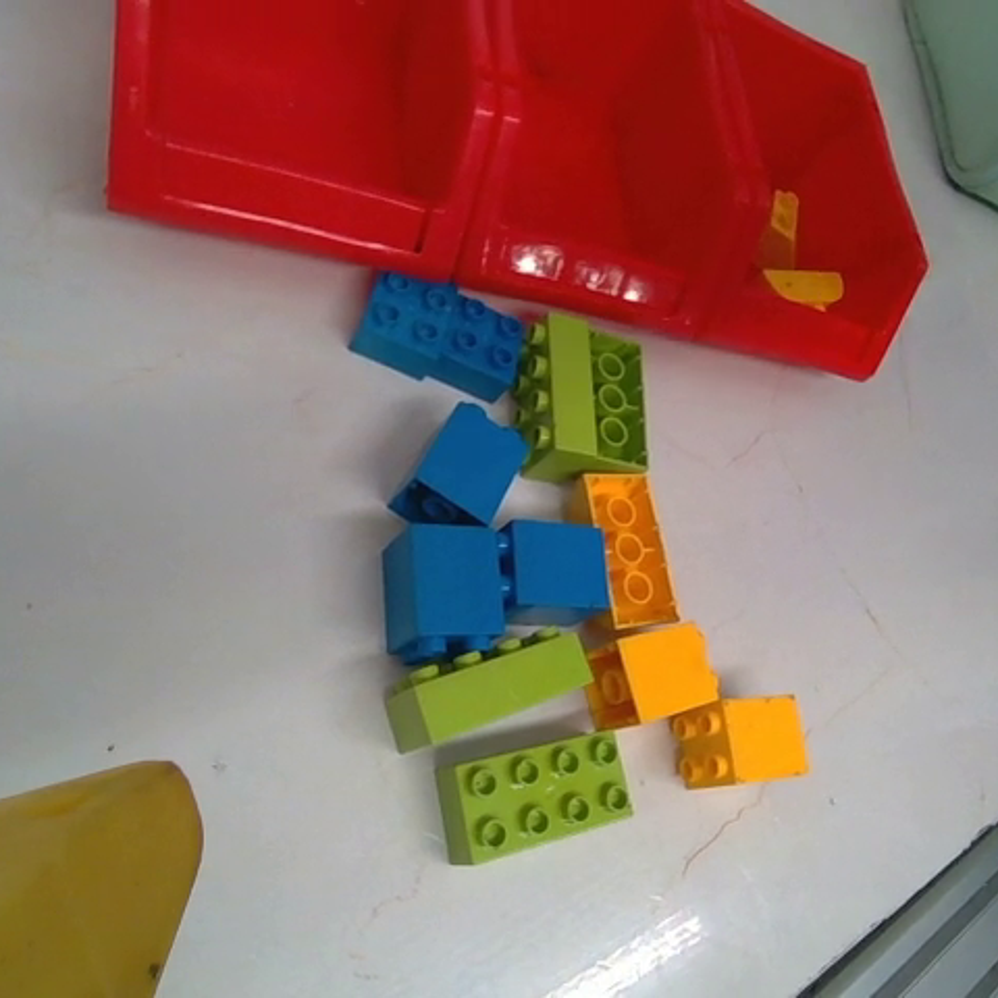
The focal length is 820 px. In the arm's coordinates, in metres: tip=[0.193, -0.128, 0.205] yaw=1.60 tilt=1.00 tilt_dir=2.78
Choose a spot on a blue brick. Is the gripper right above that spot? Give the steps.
Blue brick: pixel (460, 479)
Spot straight below the gripper: (273, 854)
Error right in the picture: about 0.040 m
Error up in the picture: about 0.122 m
Picture right, in the arm's axes = (cos(yaw), sin(yaw)) = (cos(1.60), sin(1.60)) = (-0.029, 1.000)
Picture up, in the arm's axes = (-sin(yaw), cos(yaw)) = (-1.000, -0.029)
Move = error right * picture right + error up * picture up = 0.040 * (-0.029, 1.000) + 0.122 * (-1.000, -0.029) = (-0.123, 0.036) m
Goal = tip + move = (0.193, -0.128) + (-0.123, 0.036) = (0.070, -0.092) m
Length of the move = sqrt((-0.123)^2 + 0.036^2) = 0.128 m
Lined up (within 0.02 m)? 0.128 >= 0.02, so no
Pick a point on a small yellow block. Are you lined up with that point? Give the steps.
Small yellow block: pixel (728, 739)
Spot straight below the gripper: (273, 854)
Error right in the picture: about 0.153 m
Error up in the picture: about 0.042 m
Picture right, in the arm's axes = (cos(yaw), sin(yaw)) = (cos(1.60), sin(1.60)) = (-0.029, 1.000)
Picture up, in the arm's axes = (-sin(yaw), cos(yaw)) = (-1.000, -0.029)
Move = error right * picture right + error up * picture up = 0.153 * (-0.029, 1.000) + 0.042 * (-1.000, -0.029) = (-0.046, 0.152) m
Goal = tip + move = (0.193, -0.128) + (-0.046, 0.152) = (0.147, 0.024) m
Length of the move = sqrt((-0.046)^2 + 0.152^2) = 0.159 m
Lined up (within 0.02 m)? 0.159 >= 0.02, so no
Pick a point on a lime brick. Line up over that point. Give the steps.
Lime brick: pixel (512, 801)
Spot straight below the gripper: (273, 854)
Error right in the picture: about 0.071 m
Error up in the picture: about 0.017 m
Picture right, in the arm's axes = (cos(yaw), sin(yaw)) = (cos(1.60), sin(1.60)) = (-0.029, 1.000)
Picture up, in the arm's axes = (-sin(yaw), cos(yaw)) = (-1.000, -0.029)
Move = error right * picture right + error up * picture up = 0.071 * (-0.029, 1.000) + 0.017 * (-1.000, -0.029) = (-0.019, 0.071) m
Goal = tip + move = (0.193, -0.128) + (-0.019, 0.071) = (0.174, -0.057) m
Length of the move = sqrt((-0.019)^2 + 0.071^2) = 0.073 m
Already lined up (within 0.02 m)? 0.073 >= 0.02, so no
